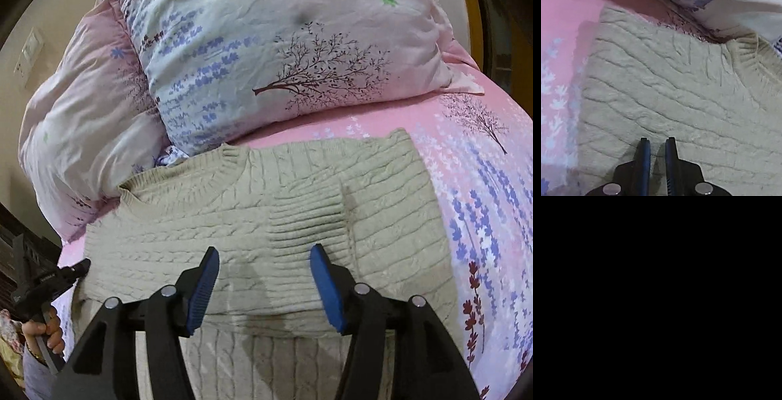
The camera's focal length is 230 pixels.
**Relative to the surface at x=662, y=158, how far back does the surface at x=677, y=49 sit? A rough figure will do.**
4 centimeters

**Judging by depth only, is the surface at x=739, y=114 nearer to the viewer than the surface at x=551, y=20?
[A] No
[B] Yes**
A

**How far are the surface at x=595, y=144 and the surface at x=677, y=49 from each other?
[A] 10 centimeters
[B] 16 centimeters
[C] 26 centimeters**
A

